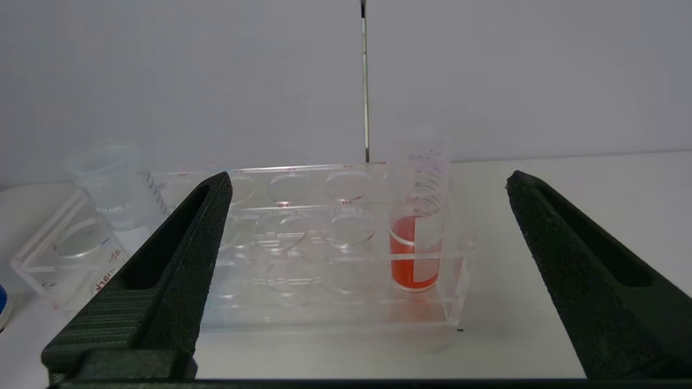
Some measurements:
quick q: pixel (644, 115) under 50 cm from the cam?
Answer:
yes
